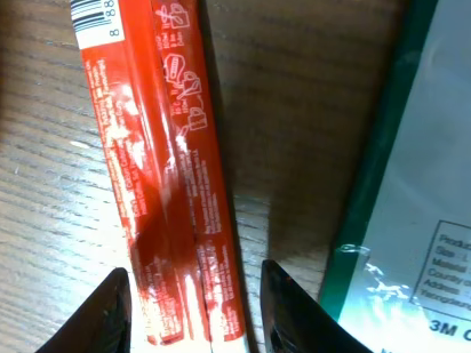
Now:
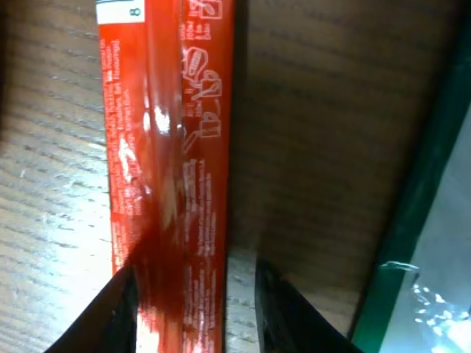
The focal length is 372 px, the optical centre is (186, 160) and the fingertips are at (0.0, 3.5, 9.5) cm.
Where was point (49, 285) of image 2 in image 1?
[45, 268]
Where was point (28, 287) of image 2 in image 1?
[27, 270]
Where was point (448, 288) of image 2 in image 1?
[396, 267]
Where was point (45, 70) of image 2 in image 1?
[30, 77]
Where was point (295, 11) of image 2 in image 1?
[248, 16]
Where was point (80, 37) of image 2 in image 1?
[58, 46]
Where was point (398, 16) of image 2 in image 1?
[344, 16]
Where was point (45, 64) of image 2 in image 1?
[29, 72]
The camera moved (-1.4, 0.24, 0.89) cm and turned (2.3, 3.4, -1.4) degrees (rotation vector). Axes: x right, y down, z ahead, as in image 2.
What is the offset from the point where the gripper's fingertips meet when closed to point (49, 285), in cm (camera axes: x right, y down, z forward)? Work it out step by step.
In image 1: (45, 268)
Lens distortion: small
With the camera's turn undone = (45, 268) rotated by (-2.3, -3.4, 1.4) degrees = (14, 283)
Disparity in x = 14 - 49 = -35 px
Pixels from centre = 14 - 186 = -172 px
Depth = (focal length * move right - pixels from centre * move ahead) / disparity = (372 * (-1.4) - (-172) * 0.89) / (-35) = (-520.8 - (-153.08)) / (-35) = -367.72 / (-35) = 10.5 cm
Right of the camera = (x - centre x) * depth / focal length = (49 - 186) * 10.5 / 372 = -3.9 cm
Down from the camera = (y - centre y) * depth / focal length = (285 - 160) * 10.5 / 372 = 3.5 cm
From the fingertips = (right, down, depth) - fingertips = (-3.9, 3.5, 10.5) - (0.0, 3.5, 9.5) = (-3.9, 0.0, 1.0) cm
Between the fingers? maybe
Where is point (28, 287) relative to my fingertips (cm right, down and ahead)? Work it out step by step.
In image 1: (27, 270)
Lens distortion: small
With the camera's turn undone = (27, 270) rotated by (-2.3, -3.4, 1.4) degrees = (-5, 285)
Disparity in x = -5 - 28 = -33 px
Pixels from centre = -5 - 186 = -191 px
Depth = (focal length * move right - pixels from centre * move ahead) / disparity = (372 * (-1.4) - (-191) * 0.89) / (-33) = (-520.8 - (-169.99)) / (-33) = -350.81 / (-33) = 10.6 cm
Right of the camera = (x - centre x) * depth / focal length = (28 - 186) * 10.6 / 372 = -4.5 cm
Down from the camera = (y - centre y) * depth / focal length = (287 - 160) * 10.6 / 372 = 3.6 cm
From the fingertips = (right, down, depth) - fingertips = (-4.5, 3.6, 10.6) - (0.0, 3.5, 9.5) = (-4.5, 0.1, 1.1) cm
Between the fingers? maybe
